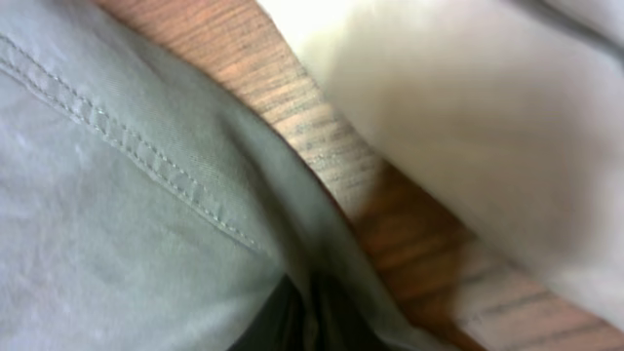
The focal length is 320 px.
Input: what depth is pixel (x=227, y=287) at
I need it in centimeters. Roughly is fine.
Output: 10 cm
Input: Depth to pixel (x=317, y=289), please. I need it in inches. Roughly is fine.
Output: 3 in
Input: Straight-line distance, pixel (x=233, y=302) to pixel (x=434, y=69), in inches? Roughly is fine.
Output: 4 in
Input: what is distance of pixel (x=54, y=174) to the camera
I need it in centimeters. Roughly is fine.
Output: 11 cm
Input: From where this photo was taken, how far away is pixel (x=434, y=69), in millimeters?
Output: 83 mm
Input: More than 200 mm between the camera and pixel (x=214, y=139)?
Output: no
